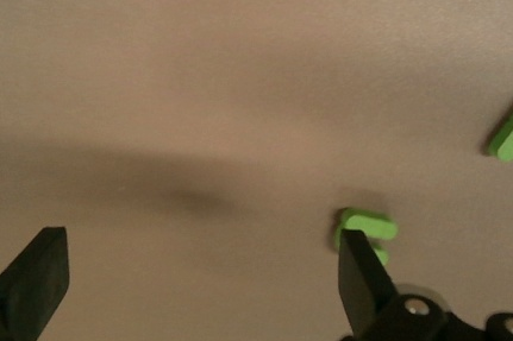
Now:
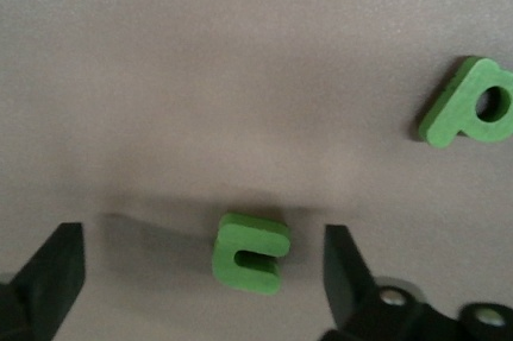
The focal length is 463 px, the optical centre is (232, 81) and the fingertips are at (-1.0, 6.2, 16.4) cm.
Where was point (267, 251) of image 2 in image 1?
[379, 234]
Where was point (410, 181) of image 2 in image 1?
[482, 183]
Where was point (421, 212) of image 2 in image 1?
[489, 206]
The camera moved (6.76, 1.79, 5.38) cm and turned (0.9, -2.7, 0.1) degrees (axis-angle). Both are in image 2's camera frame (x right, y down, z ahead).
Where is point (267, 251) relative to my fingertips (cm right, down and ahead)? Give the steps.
Match in image 1: (379, 234)
Lens distortion: small
Corrected for the turn = (379, 234) rotated by (-0.9, 2.7, -0.1) degrees = (405, 244)
Parallax in x = 405 − 267 = 138 px
Pixels from centre = 405 − 232 = 173 px
Depth = (focal length × move right − pixels from centre × move ahead) ÷ parallax = (463 × 6.76 − 173 × 5.38) ÷ 138 = (3129.88 − 930.74) ÷ 138 = 2199.14 ÷ 138 = 15.9 cm
Right of the camera = (x − centre x) × depth ÷ focal length = (267 − 232) × 15.9 ÷ 463 = 1.2 cm
Down from the camera = (y − centre y) × depth ÷ focal length = (251 − 81) × 15.9 ÷ 463 = 5.8 cm
From the fingertips = (right, down, depth) − fingertips = (1.2, 5.8, 15.9) − (-1.0, 6.2, 16.4) = (2.2, -0.4, -0.5) cm
Between the fingers? maybe
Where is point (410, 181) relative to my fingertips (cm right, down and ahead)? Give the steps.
Match in image 1: (482, 183)
Lens distortion: small
Corrected for the turn = (482, 183) rotated by (-0.9, 2.7, -0.1) degrees = (512, 193)
Parallax in x = 512 − 410 = 102 px
Pixels from centre = 512 − 232 = 280 px
Depth = (focal length × move right − pixels from centre × move ahead) ÷ parallax = (463 × 6.76 − 280 × 5.38) ÷ 102 = (3129.88 − 1506.4) ÷ 102 = 1623.48 ÷ 102 = 15.9 cm
Right of the camera = (x − centre x) × depth ÷ focal length = (410 − 232) × 15.9 ÷ 463 = 6.1 cm
Down from the camera = (y − centre y) × depth ÷ focal length = (181 − 81) × 15.9 ÷ 463 = 3.4 cm
From the fingertips = (right, down, depth) − fingertips = (6.1, 3.4, 15.9) − (-1.0, 6.2, 16.4) = (7.1, -2.8, -0.5) cm
Between the fingers? no
